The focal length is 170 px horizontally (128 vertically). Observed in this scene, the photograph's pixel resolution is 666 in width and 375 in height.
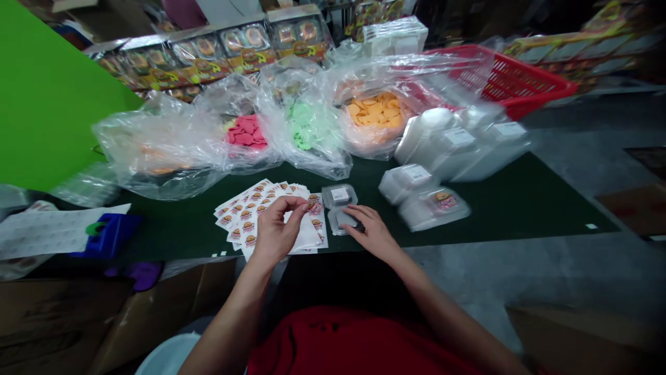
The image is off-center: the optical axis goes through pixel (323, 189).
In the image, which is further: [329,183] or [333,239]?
[329,183]

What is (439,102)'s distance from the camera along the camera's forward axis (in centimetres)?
42.9

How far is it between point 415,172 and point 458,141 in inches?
4.01

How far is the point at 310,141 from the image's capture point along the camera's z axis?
47.6cm

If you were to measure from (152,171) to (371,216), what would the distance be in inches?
30.26

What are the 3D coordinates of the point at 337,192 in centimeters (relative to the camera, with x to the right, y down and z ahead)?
(3.6, 1.0, 43.7)

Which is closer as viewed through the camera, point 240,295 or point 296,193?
point 240,295

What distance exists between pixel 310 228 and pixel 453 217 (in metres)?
0.306

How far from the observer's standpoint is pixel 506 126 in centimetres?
31.1

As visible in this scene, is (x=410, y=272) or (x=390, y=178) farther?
(x=390, y=178)

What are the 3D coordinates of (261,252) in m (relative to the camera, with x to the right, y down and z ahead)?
(-0.090, 0.121, 0.240)

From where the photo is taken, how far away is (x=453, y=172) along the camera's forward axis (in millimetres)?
414

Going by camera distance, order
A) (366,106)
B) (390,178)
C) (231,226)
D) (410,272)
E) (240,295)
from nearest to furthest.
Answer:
(240,295)
(410,272)
(390,178)
(231,226)
(366,106)

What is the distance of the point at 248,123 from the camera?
2.091 ft

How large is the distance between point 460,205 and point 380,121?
0.454m

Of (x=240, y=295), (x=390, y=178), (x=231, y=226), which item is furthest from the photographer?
(x=231, y=226)

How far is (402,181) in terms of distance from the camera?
0.359 meters

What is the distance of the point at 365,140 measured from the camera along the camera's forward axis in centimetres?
50.8

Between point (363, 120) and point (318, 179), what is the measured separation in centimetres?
33.6

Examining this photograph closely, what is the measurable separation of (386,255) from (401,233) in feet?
2.903

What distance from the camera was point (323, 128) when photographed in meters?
0.500

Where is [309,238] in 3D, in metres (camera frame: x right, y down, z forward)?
(-0.035, 0.163, 0.415)

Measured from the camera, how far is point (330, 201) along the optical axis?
44.2cm
